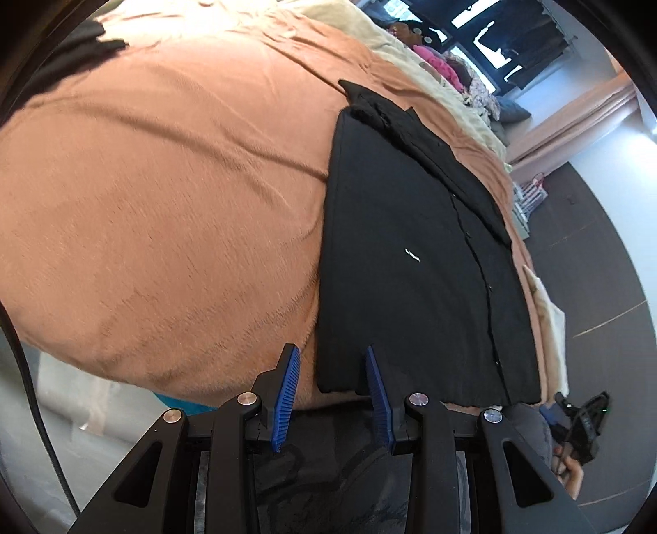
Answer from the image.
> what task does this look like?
Probably folding laundry on a bed
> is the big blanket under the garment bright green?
No, it's orange/peach
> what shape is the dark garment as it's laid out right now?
It's laid out flat as a rough, long rectangle.
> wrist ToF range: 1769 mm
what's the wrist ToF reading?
1769 mm
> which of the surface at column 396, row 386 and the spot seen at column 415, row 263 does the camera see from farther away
the spot seen at column 415, row 263
